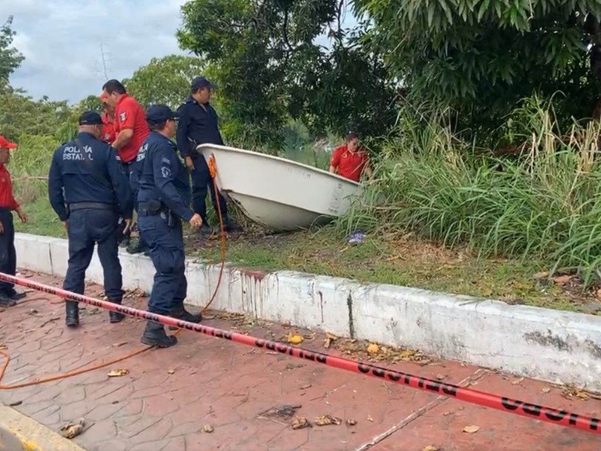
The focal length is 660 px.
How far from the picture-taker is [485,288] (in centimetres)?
438

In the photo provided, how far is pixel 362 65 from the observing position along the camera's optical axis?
9.08 metres

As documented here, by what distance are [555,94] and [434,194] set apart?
2.01 meters

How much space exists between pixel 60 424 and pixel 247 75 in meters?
6.23

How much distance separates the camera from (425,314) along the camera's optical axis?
4277 mm

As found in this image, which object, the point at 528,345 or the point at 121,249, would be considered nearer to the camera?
the point at 528,345

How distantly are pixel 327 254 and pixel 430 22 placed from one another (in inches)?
84.7

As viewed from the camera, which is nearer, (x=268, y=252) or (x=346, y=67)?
(x=268, y=252)

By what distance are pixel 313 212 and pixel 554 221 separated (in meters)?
2.57

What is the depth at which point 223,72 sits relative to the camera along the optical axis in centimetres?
923

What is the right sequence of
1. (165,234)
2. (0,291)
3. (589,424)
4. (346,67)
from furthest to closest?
(346,67), (0,291), (165,234), (589,424)

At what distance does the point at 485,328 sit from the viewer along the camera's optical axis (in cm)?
398

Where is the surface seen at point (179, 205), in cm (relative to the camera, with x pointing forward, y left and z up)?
(506, 92, 15)

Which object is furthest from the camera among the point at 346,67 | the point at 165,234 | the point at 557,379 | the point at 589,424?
the point at 346,67

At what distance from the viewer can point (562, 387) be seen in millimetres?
3672

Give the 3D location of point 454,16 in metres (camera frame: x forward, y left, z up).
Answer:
(5.03, -1.19, 1.61)

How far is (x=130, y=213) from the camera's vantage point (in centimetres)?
600

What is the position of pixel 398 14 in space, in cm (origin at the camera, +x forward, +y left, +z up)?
(530, -79, 171)

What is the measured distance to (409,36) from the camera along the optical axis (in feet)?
18.8

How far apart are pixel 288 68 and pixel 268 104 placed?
0.58m

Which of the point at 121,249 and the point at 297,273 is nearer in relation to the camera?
the point at 297,273

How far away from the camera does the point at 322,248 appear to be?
6.04 meters

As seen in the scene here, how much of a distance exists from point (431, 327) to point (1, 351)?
11.6 ft
